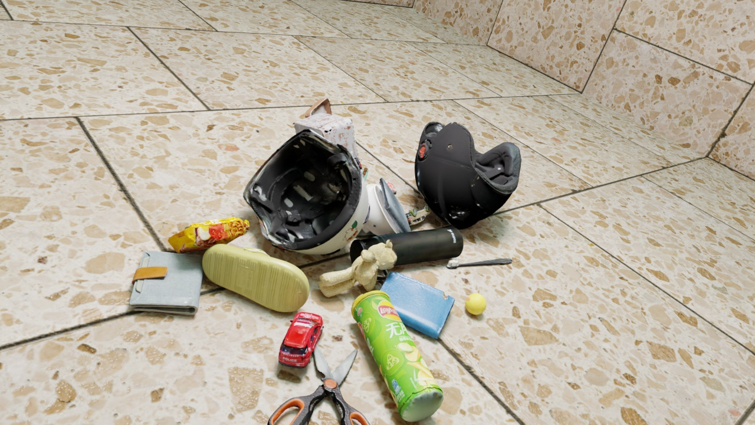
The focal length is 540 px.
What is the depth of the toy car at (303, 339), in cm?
84.0
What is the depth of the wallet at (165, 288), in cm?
88.3
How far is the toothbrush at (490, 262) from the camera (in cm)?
118.7
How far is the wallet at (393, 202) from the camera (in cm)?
117.3
